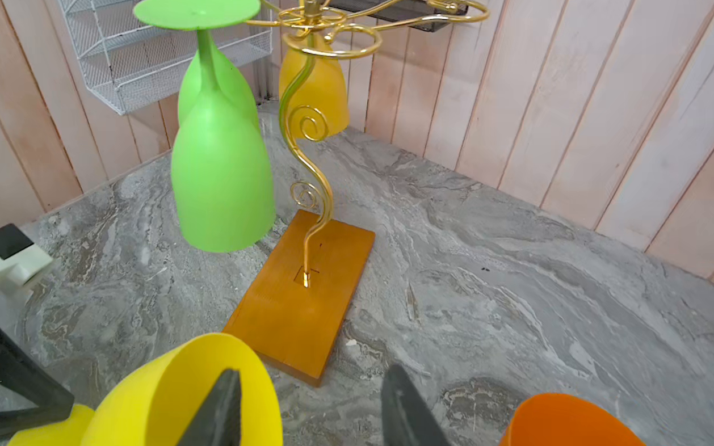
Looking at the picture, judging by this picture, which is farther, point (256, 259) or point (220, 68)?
point (256, 259)

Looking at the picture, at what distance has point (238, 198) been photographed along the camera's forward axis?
27.7 cm

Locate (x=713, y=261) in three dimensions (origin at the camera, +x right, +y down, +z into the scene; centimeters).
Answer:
(47.5, 4.3, 59.0)

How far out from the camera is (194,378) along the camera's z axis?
0.182 metres

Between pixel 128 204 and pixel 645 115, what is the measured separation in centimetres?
76.9

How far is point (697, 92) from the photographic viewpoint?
50.7 centimetres

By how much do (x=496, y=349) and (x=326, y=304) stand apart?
0.655 feet

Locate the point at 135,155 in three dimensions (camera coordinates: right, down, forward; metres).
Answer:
(-0.451, -0.126, 0.712)

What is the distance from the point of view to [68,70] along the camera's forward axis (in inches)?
21.43

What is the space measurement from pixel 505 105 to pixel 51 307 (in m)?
0.707

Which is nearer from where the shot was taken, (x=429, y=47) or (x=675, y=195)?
(x=675, y=195)

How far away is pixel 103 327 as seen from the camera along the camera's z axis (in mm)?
442

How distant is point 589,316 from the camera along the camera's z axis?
0.524 metres

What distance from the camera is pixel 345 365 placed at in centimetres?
44.5

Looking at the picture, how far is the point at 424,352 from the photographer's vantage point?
467mm

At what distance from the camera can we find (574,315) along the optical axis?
523 millimetres

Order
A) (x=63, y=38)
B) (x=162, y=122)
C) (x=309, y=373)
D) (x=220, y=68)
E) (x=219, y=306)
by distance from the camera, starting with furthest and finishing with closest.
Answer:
(x=162, y=122) > (x=63, y=38) > (x=219, y=306) > (x=309, y=373) > (x=220, y=68)

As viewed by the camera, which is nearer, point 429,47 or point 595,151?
point 595,151

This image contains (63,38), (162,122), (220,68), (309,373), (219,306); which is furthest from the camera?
(162,122)

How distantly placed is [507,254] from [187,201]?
0.464 metres

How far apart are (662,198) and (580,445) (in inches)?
17.69

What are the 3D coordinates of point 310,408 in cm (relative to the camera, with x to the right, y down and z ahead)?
(-5.2, 17.4, 41.1)

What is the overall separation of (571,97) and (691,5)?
15.1 cm
